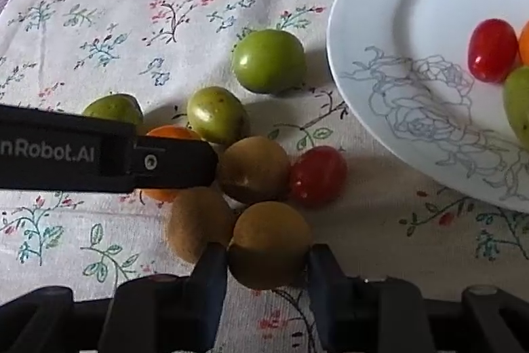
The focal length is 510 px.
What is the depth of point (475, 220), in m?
0.166
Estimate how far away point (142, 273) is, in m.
0.195
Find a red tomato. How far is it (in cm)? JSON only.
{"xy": [495, 46], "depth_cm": 18.6}
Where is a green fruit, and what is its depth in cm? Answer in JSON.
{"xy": [269, 58], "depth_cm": 22.2}
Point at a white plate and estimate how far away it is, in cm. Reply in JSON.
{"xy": [408, 9], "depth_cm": 23.6}
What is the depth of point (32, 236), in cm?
22.6
